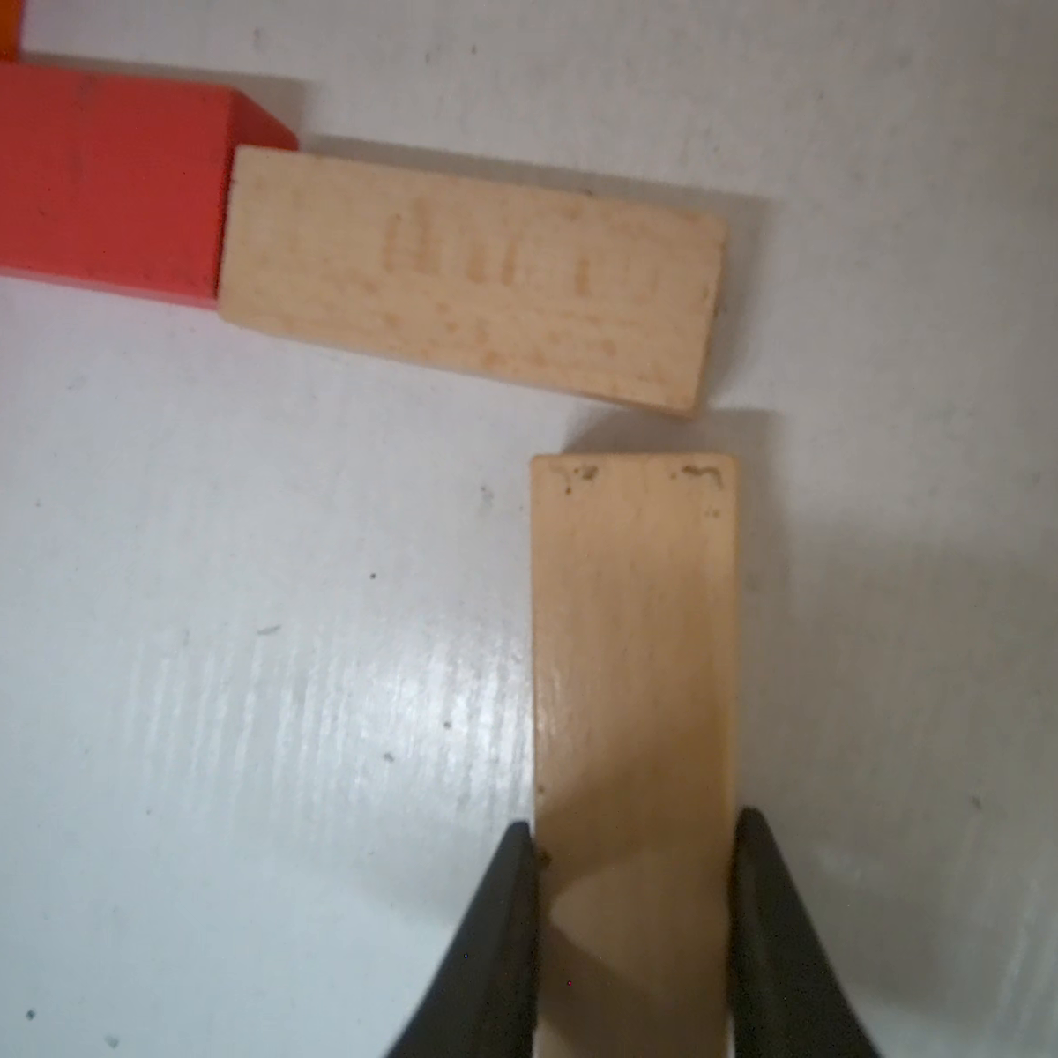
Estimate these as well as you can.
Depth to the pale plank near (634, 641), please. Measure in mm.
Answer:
81 mm
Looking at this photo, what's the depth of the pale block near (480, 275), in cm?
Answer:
8.5 cm
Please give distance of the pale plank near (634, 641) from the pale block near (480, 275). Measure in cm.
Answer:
5.3 cm
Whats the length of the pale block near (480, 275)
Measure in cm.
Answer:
7.5 cm
